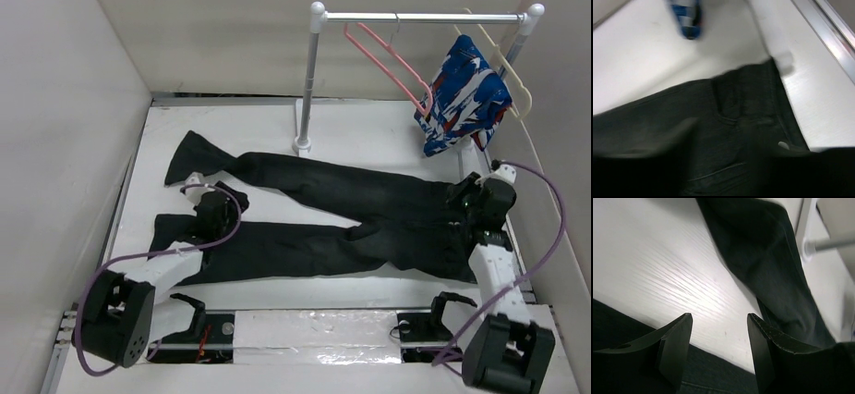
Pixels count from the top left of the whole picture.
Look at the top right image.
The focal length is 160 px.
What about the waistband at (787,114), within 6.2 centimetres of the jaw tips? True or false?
False.
